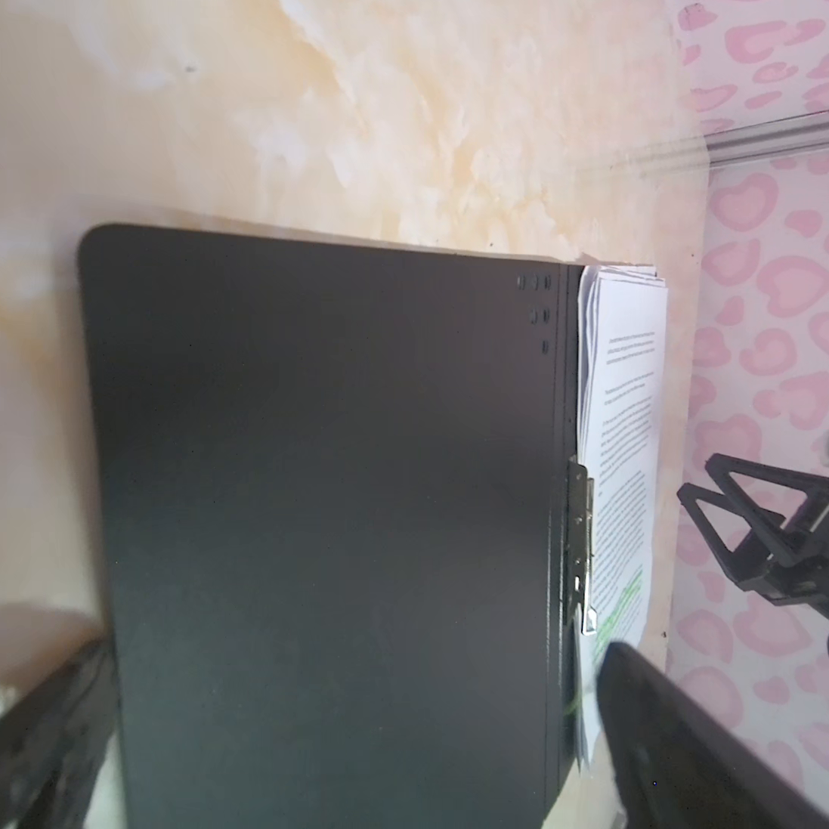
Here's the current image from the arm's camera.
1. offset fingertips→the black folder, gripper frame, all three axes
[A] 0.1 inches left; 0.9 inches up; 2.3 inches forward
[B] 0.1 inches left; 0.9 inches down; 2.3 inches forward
A
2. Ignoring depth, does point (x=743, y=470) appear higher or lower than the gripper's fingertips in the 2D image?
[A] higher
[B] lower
A
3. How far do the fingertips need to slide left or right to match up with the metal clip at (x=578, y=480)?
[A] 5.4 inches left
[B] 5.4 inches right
B
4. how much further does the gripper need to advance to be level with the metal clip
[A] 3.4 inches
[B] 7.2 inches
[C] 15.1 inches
B
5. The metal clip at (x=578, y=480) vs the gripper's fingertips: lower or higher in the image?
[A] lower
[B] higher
B
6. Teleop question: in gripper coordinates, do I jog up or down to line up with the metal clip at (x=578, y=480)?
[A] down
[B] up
A
